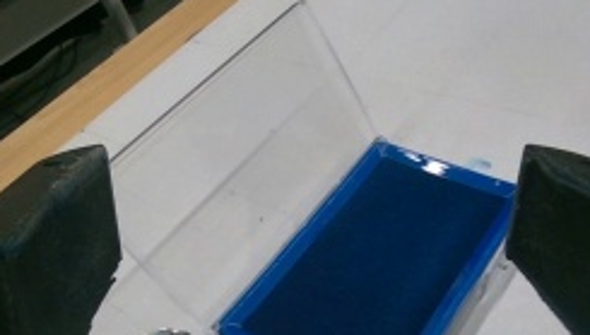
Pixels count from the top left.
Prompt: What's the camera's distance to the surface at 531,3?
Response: 37.2 cm.

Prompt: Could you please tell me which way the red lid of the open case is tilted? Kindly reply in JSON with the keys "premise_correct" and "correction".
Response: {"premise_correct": false, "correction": "The lid of the open case is clear and see-through, not red; it is opened toward the left of the picture."}

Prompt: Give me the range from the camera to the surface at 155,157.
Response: 21.5 cm.

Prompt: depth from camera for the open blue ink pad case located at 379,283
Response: 22.2 cm.

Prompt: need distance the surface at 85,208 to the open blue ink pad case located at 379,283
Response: 15.8 cm.

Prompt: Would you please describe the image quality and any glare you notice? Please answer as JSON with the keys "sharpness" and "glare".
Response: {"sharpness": "somewhat soft and low in resolution", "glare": "a bright reflection on the far rim of the blue part"}

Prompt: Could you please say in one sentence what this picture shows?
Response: Two dark gripper fingers frame an open case with a blue rectangular base and a clear lid, resting on a white surface with a wooden edge.

